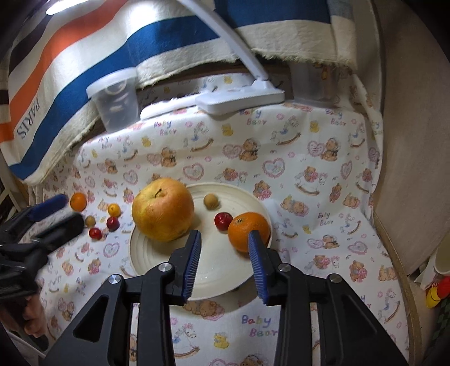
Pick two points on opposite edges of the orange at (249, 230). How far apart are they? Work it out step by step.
Real size ≈ 4.8 cm
Endpoints: (229, 239), (268, 223)
Size in pixels = sqrt((268 - 229)^2 + (239 - 223)^2) = 42 px
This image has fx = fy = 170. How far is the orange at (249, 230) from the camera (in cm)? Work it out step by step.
Depth = focal length * real size / size in pixels = 170 * 4.8 / 42 = 19.4 cm
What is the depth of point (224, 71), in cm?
27.5
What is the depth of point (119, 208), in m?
0.29
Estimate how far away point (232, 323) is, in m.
0.14
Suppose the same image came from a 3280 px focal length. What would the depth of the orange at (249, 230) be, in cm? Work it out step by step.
Depth = focal length * real size / size in pixels = 3280 * 4.8 / 42 = 374.9 cm
